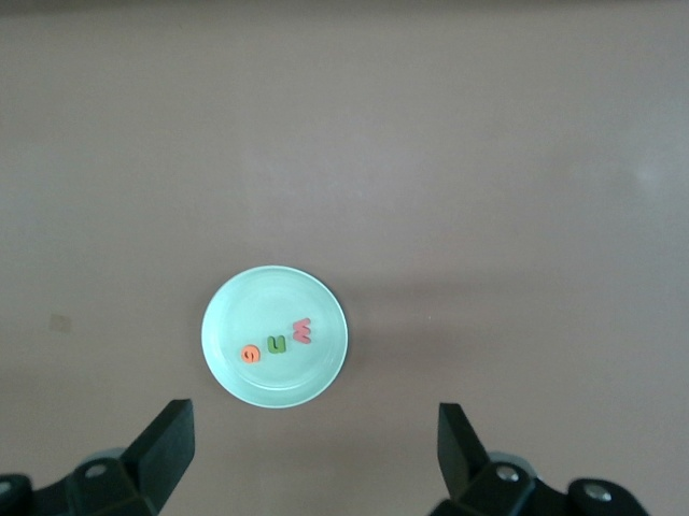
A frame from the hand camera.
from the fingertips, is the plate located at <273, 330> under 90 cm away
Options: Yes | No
Yes
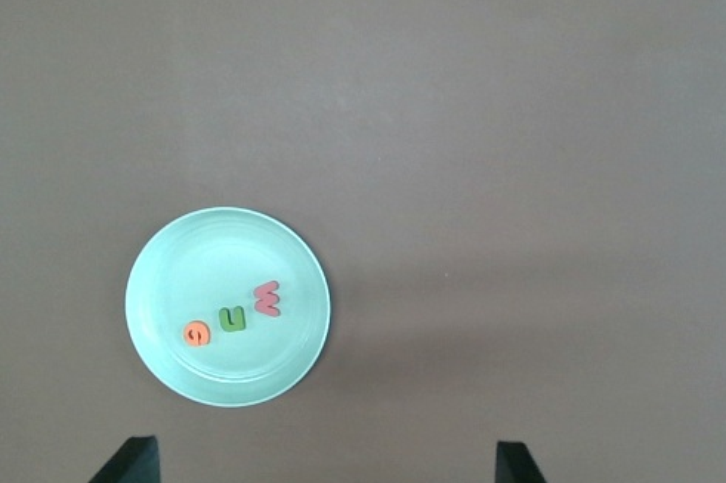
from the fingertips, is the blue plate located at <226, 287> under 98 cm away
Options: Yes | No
Yes
